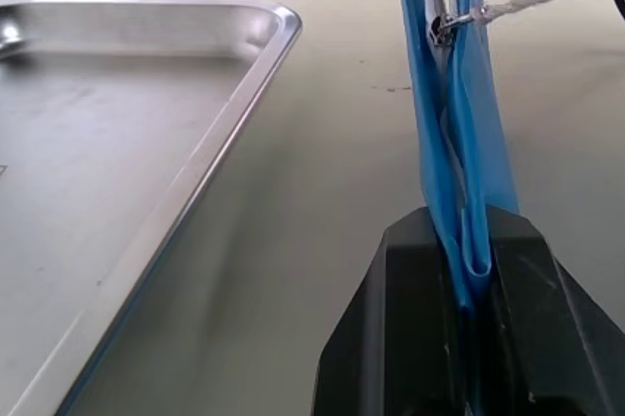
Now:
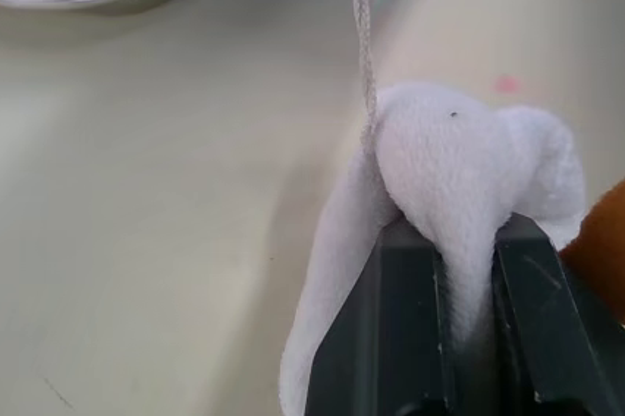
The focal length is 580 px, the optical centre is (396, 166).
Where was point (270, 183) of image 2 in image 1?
out of view
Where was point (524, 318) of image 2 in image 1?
on the gripper
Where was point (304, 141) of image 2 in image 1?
out of view
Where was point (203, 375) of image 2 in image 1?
out of view
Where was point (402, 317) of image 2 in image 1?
on the gripper
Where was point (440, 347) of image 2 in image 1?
on the gripper
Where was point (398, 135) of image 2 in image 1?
out of view
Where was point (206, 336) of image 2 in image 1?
out of view
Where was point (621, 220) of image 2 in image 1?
moved
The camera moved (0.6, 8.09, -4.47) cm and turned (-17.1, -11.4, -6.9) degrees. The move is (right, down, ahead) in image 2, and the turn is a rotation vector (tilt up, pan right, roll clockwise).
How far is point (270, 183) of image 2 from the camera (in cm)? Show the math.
In image 1: out of view, so can't triangulate
Depth ≈ 15.3 cm
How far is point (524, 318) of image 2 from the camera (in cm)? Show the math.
In image 1: it moves with the camera, so can't triangulate
Depth ≈ 6.4 cm
